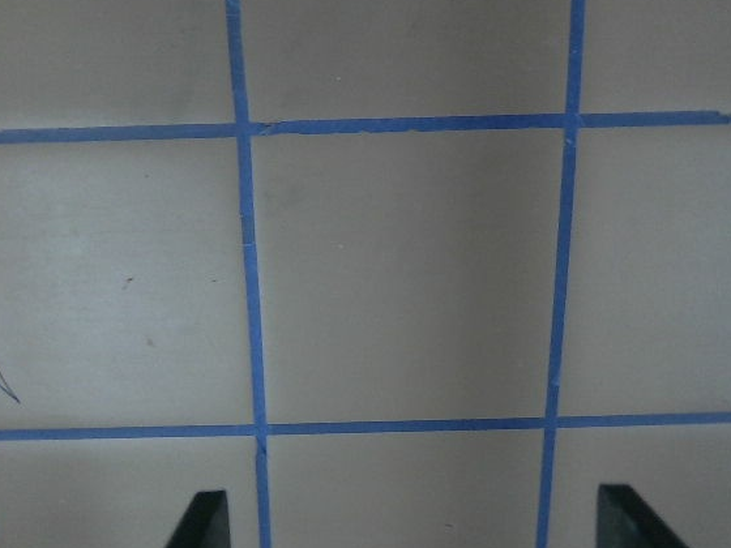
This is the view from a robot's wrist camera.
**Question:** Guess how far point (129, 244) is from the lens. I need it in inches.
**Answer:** about 18 inches

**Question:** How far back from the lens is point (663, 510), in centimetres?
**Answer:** about 52 centimetres

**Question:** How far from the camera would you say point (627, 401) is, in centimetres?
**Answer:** about 49 centimetres

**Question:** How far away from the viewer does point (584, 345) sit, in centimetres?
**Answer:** about 48 centimetres

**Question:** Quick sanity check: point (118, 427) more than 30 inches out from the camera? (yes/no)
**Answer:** no

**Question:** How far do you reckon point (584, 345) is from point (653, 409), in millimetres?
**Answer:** about 83 millimetres

